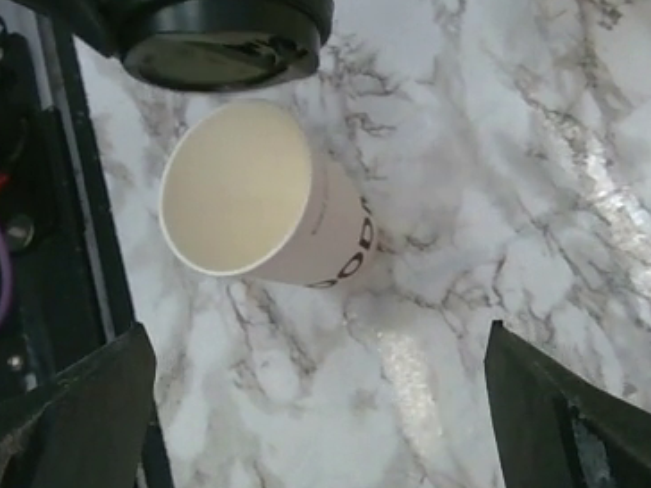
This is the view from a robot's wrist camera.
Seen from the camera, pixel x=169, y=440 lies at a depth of 0.45 metres.
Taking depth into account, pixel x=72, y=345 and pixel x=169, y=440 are 0.11 metres apart.
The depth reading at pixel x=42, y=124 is 0.58 metres.
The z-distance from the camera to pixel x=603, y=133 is 0.37 metres.
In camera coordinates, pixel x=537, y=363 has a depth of 0.12 metres.
